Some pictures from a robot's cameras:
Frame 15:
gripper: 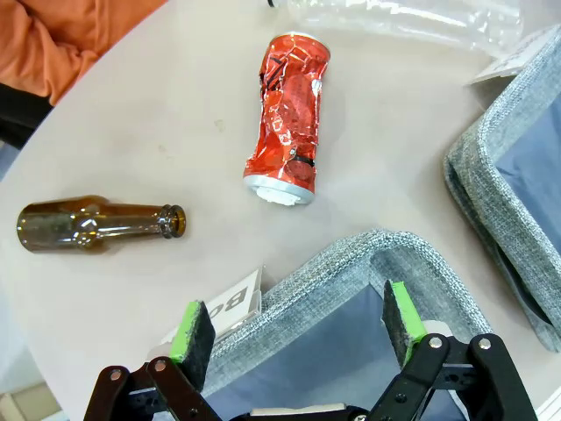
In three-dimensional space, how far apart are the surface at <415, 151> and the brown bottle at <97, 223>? The distance of the surface at <415, 151> from the brown bottle at <97, 223> is about 0.272 metres.
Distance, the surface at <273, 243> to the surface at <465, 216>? distance from the surface at <273, 243> to the surface at <465, 216> is roughly 0.160 metres
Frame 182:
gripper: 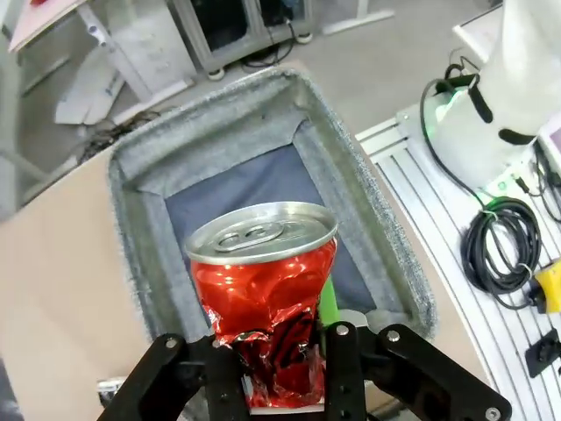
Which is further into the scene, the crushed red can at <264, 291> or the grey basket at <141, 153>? Of the crushed red can at <264, 291> and the grey basket at <141, 153>, the more distant from the viewpoint is the grey basket.
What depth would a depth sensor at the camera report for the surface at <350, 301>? The depth of the surface at <350, 301> is 0.299 metres.
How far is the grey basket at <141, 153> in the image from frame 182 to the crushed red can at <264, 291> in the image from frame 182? The Euclidean distance from the grey basket at <141, 153> in the image from frame 182 to the crushed red can at <264, 291> in the image from frame 182 measures 0.267 metres.
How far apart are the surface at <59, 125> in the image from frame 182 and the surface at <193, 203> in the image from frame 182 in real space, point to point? Between the surface at <59, 125> in the image from frame 182 and the surface at <193, 203> in the image from frame 182, the distance is 1.702 metres.
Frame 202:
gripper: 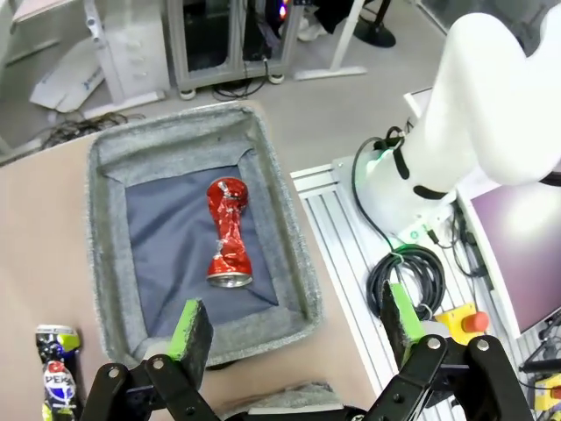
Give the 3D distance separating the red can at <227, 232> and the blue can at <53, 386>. The Euclidean distance from the red can at <227, 232> to the blue can at <53, 386> measures 0.280 metres.
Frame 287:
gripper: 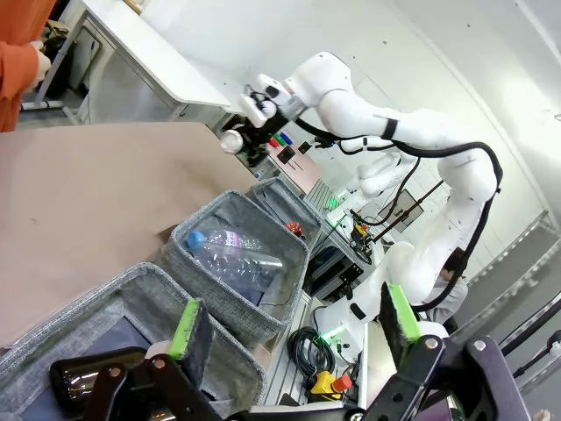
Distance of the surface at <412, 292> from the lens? In camera coordinates, the surface at <412, 292> has a depth of 0.770 metres.
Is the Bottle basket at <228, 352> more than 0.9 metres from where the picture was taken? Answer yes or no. no
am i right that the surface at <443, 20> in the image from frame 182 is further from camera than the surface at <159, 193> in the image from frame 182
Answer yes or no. yes
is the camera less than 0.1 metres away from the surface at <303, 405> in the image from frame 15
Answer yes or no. no
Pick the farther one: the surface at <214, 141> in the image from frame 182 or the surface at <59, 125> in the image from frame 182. Of the two, the surface at <214, 141> in the image from frame 182 and the surface at <59, 125> in the image from frame 182, the farther is the surface at <59, 125> in the image from frame 182.
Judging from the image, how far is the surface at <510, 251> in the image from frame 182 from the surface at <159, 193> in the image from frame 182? From the surface at <510, 251> in the image from frame 182 to the surface at <159, 193> in the image from frame 182 it is 0.523 metres.
